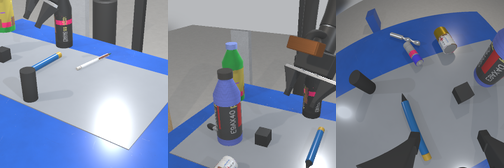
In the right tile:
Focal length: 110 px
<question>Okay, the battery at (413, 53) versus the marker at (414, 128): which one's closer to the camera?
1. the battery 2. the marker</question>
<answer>2.</answer>
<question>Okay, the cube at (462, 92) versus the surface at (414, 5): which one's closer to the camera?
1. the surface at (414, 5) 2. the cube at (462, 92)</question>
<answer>2.</answer>
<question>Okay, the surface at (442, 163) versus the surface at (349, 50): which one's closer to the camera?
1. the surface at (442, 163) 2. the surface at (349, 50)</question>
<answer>1.</answer>
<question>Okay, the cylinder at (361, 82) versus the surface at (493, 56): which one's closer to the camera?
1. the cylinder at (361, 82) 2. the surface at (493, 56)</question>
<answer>2.</answer>
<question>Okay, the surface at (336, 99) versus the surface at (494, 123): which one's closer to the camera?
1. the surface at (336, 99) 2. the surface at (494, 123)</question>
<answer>2.</answer>
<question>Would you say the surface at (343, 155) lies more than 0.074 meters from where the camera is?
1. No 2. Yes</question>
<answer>2.</answer>
